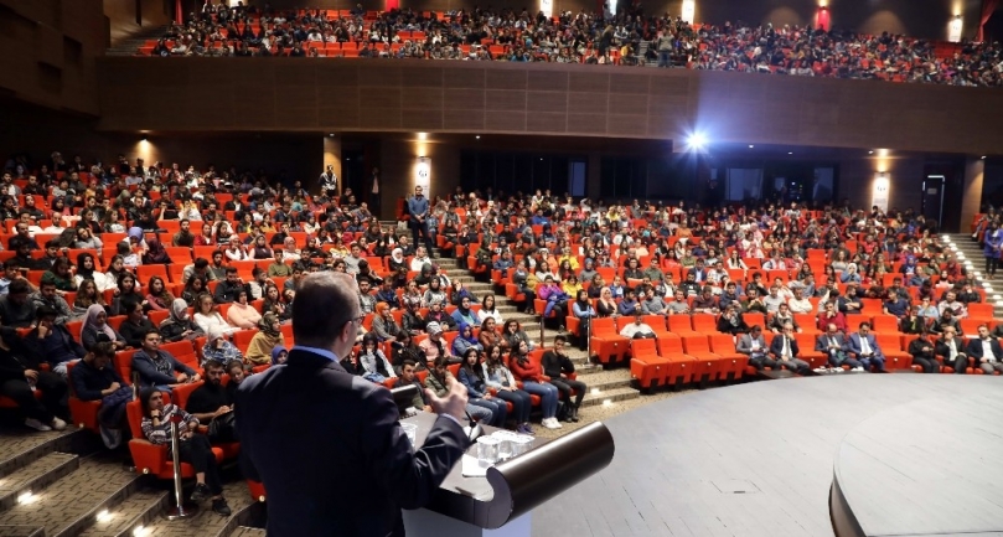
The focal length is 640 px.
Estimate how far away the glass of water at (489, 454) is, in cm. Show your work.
Opposite edges: (487, 435), (487, 468)
Physical size ≈ 7.9 cm
Size in the image = 468 - 435 = 33 px
Distance from the camera = focal length * physical size / size in the image = 640 * 7.9 / 33 = 153.2 cm
